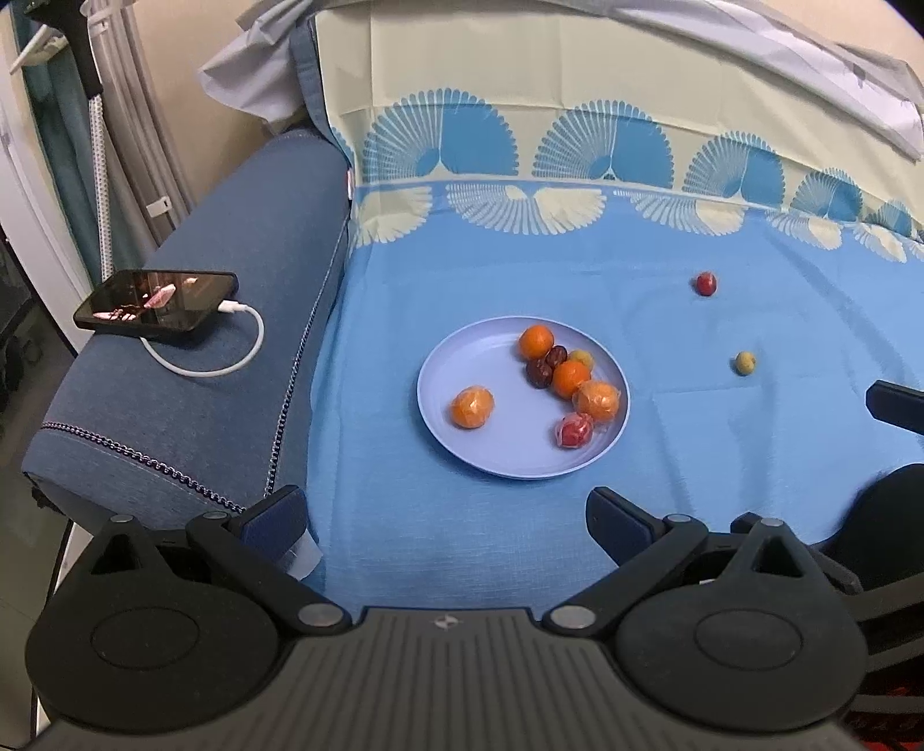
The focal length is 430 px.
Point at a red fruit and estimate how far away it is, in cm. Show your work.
Position in the image: (576, 428)
Edges: (555, 430), (592, 430)
Span in the image = 592 - 555 = 37 px
Actual span ≈ 3.2 cm
Depth = focal length · actual span / span in the image = 430 · 3.2 / 37 = 37.2 cm
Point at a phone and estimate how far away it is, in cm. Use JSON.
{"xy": [161, 306], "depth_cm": 27.7}
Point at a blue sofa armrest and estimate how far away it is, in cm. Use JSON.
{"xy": [152, 444], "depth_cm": 22.4}
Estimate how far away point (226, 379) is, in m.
0.285
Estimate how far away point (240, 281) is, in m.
0.340
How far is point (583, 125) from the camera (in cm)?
61.1
